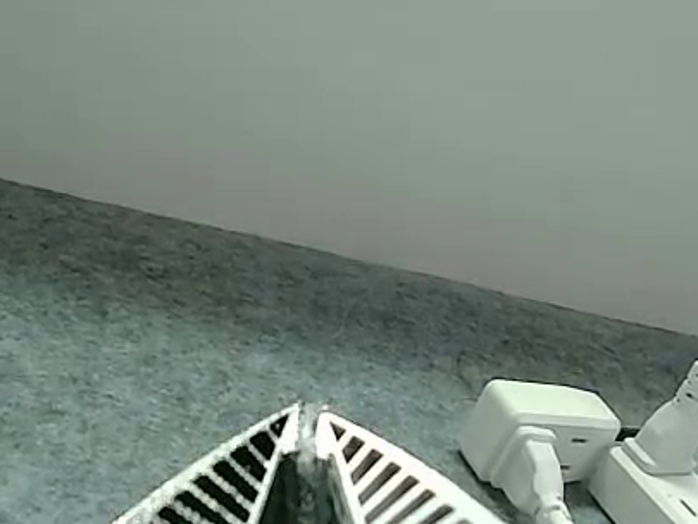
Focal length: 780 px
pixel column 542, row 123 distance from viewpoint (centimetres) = 37.1
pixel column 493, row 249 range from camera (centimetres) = 39.4
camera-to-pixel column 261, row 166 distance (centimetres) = 35.7
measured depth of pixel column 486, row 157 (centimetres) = 37.4
